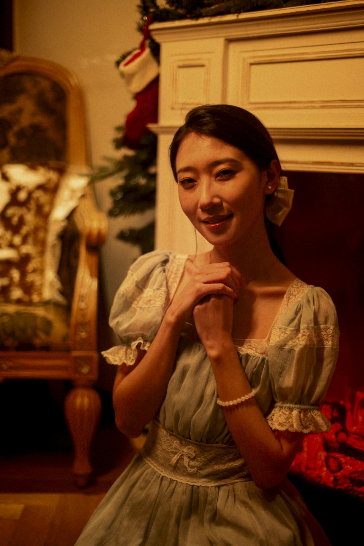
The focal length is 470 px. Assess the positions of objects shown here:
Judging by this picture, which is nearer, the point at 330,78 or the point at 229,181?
the point at 229,181

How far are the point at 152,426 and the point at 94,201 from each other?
1.30 m

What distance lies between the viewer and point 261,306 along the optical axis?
0.86 metres

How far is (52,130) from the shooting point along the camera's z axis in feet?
7.34

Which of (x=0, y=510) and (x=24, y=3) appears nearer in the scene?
(x=0, y=510)

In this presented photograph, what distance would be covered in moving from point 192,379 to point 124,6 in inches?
79.7

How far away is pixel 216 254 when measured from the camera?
903 mm

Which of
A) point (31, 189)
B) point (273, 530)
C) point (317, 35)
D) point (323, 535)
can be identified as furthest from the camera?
point (31, 189)

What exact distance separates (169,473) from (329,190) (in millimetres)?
1060

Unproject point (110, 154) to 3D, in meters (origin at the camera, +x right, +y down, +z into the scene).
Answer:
(-0.36, -0.60, 2.42)

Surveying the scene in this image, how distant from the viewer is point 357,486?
4.78 feet

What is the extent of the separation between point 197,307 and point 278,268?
197 millimetres

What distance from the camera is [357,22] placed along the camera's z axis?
1302 millimetres

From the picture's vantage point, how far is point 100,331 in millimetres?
2480

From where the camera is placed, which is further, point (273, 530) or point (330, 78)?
point (330, 78)

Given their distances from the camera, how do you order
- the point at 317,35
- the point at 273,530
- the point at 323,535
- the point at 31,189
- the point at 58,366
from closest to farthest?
the point at 273,530, the point at 323,535, the point at 317,35, the point at 58,366, the point at 31,189

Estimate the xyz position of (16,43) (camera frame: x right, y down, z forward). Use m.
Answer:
(-0.91, -1.25, 2.59)

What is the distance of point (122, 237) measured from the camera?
197 cm

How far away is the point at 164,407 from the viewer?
849 mm

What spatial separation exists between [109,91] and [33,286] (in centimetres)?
104

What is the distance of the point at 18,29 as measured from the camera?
256 cm

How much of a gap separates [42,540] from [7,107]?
5.95 feet

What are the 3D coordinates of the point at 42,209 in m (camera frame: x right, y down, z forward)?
(-0.63, -0.29, 2.13)
